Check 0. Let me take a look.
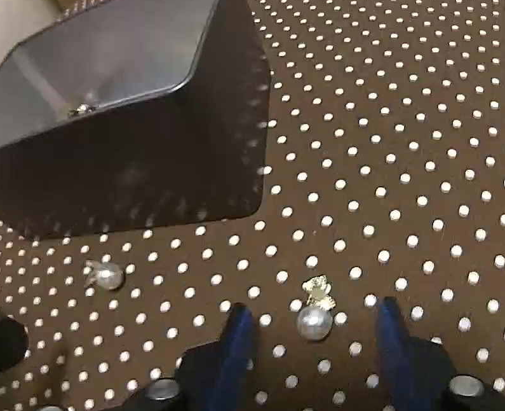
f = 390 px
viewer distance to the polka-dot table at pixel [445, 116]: 156 millimeters
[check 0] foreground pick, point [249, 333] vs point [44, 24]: Point [249, 333]
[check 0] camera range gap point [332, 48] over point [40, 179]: 61 millimeters
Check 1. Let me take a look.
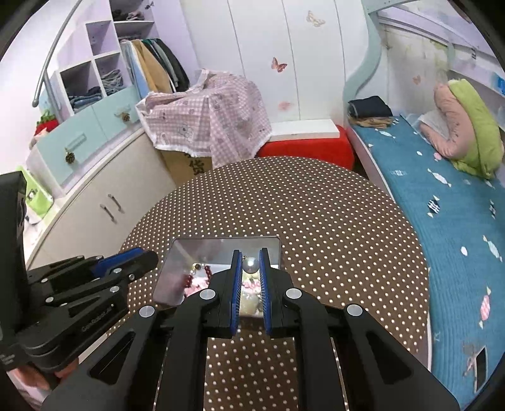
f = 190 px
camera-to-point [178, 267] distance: 253 millimeters
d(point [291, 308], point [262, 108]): 1470 millimeters
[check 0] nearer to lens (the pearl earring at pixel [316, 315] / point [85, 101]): The pearl earring at pixel [316, 315]
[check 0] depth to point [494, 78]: 160 millimeters
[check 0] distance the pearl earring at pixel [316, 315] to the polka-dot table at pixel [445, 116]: 104 millimeters
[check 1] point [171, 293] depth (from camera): 228 millimeters
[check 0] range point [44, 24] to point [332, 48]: 1090 millimeters
